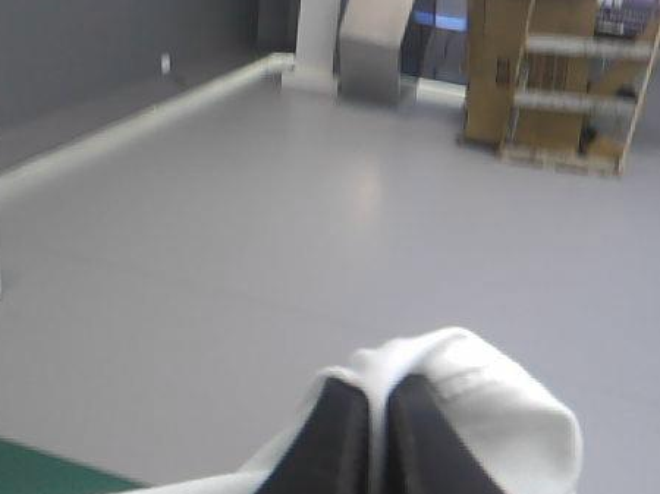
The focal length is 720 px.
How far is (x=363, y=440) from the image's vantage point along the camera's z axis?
98 mm

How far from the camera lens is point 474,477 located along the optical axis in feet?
0.282

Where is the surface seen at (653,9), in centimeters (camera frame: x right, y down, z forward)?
(166.3, -122.3, 366.4)

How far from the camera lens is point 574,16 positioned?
3679 mm

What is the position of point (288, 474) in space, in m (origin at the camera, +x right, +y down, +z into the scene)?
(-0.005, 0.027, 0.088)

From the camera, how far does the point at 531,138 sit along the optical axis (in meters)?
3.957

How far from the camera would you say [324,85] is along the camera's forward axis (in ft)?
16.007

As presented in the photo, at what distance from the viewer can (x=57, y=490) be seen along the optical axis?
804mm

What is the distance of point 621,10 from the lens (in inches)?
145.31

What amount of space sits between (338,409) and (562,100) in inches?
156.83

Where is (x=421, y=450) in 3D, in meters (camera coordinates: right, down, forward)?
(0.012, 0.026, 0.091)

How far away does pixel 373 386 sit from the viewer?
0.365 feet

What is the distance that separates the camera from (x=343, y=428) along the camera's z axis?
0.320 ft
